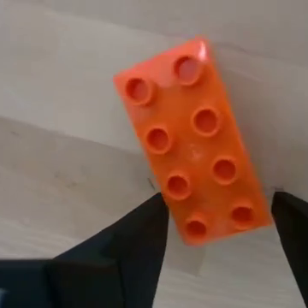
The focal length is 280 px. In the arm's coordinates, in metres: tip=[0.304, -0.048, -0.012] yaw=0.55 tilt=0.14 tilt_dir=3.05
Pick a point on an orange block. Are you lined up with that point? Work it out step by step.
Orange block: at (191, 141)
Spot straight below the gripper: (223, 202)
Error right in the picture ≈ -0.011 m
Error up in the picture ≈ 0.029 m
Picture right, in the arm's axes = (cos(yaw), sin(yaw)) = (cos(0.55), sin(0.55)) = (0.853, 0.523)
Picture up, in the arm's axes = (-sin(yaw), cos(yaw)) = (-0.523, 0.853)
Move = error right × picture right + error up × picture up = -0.011 × (0.853, 0.523) + 0.029 × (-0.523, 0.853) = (-0.025, 0.019) m
Goal = tip + move = (0.304, -0.048) + (-0.025, 0.019) = (0.279, -0.029) m
Distance to move = √((-0.025)² + 0.019²) = 0.031 m
Lined up (within 0.02 m)? 0.031 ≥ 0.02, so no
